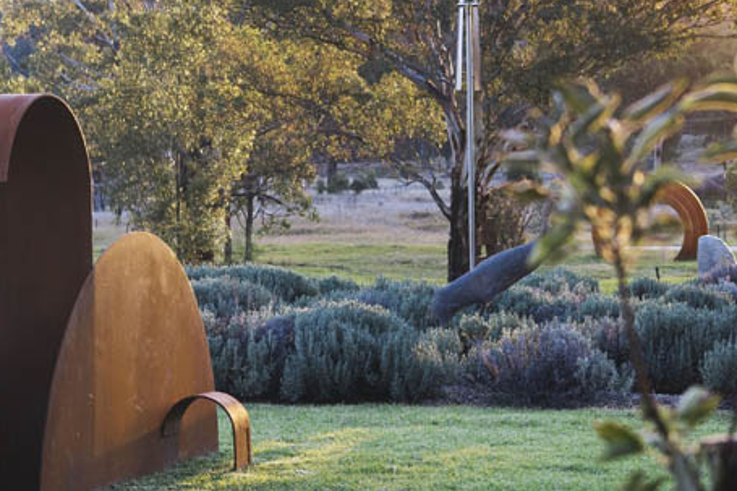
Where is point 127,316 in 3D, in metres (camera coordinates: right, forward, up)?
(-1.12, 6.50, -0.33)

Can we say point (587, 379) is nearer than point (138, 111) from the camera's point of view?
Yes

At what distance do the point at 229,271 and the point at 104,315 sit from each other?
30.1 ft

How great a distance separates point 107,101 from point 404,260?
10.2m

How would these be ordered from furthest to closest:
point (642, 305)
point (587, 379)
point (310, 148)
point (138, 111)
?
1. point (310, 148)
2. point (138, 111)
3. point (642, 305)
4. point (587, 379)

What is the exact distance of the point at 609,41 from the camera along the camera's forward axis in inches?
1027

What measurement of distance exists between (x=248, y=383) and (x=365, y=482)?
3.87m

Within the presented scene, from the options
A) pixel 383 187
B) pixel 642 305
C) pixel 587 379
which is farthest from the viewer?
pixel 383 187

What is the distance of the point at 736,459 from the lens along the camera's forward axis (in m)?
1.33

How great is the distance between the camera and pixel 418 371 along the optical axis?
10.3m

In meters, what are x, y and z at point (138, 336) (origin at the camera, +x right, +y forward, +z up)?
(-1.08, 6.59, -0.43)

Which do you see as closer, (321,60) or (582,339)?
(582,339)

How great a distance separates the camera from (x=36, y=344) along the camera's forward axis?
6747mm

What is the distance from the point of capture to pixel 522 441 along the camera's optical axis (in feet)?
26.2

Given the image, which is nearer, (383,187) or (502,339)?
(502,339)

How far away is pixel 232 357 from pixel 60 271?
3.89 metres

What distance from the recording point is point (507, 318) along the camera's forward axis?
11.7 metres

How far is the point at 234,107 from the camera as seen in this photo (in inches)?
1113

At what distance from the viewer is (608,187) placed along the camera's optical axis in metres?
1.20

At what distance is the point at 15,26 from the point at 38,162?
39.0m

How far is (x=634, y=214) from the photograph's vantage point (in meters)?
1.17

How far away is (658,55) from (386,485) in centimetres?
2149

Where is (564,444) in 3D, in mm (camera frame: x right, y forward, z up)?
(1092, 7797, -1108)
